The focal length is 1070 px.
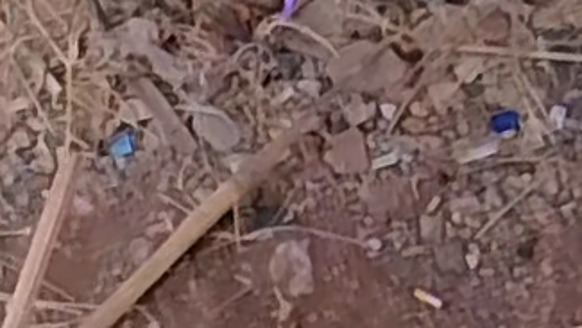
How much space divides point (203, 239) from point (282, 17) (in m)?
0.299

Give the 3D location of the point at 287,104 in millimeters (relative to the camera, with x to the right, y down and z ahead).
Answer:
(-5, -62, 1127)

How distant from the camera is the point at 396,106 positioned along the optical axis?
1127 mm

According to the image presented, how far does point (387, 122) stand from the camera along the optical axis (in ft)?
3.655

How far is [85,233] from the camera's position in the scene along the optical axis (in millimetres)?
1028

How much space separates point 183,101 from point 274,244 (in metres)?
0.201

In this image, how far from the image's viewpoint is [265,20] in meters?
1.180

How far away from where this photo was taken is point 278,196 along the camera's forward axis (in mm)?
1065

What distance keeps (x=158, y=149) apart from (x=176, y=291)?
186mm

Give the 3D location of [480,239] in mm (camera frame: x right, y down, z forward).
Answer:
(175, 70, 1019)

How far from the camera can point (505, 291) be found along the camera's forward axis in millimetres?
982

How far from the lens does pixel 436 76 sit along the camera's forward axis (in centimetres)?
115.1

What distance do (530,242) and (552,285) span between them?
0.162ft

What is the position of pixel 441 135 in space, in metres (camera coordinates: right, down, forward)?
(0.151, -0.029, 1.109)

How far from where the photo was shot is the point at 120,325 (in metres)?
0.939

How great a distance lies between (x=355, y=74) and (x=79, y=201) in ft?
1.048

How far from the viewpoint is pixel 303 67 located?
45.37 inches

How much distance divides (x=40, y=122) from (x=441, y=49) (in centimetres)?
43.3
